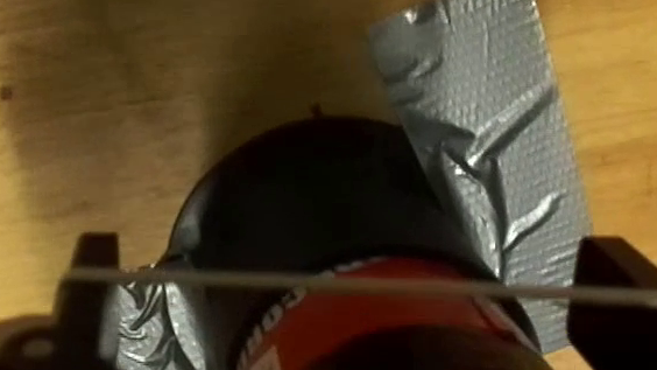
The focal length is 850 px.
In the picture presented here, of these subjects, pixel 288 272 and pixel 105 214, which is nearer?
pixel 288 272

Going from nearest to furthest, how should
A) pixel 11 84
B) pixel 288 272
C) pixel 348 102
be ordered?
pixel 288 272, pixel 11 84, pixel 348 102

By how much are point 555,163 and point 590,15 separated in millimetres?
47

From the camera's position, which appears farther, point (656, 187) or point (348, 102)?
point (656, 187)

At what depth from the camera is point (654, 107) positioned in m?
0.282

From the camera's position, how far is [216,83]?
25.4 centimetres

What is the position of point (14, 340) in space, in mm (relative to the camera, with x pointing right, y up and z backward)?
(-41, -21, -109)

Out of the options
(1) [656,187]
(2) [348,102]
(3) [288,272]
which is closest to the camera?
(3) [288,272]

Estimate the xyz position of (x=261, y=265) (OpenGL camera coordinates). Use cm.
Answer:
(-1.8, -2.1, -22.1)

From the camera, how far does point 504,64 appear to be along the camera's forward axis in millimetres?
268

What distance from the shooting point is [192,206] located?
0.866ft

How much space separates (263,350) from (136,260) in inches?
3.40

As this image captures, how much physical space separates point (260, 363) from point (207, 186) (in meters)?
0.080

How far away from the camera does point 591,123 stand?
0.280 meters

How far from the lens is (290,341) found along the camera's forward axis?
0.192m

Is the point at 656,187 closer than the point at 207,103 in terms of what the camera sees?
No

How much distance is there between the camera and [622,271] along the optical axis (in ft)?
0.502

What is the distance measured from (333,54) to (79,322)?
0.514 feet

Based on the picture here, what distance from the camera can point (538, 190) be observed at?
0.935 feet

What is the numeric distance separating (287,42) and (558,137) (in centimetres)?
9.0

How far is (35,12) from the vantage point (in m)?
0.236

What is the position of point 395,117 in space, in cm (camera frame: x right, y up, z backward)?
(2.0, 2.1, -26.9)

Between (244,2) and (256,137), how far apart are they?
0.136ft
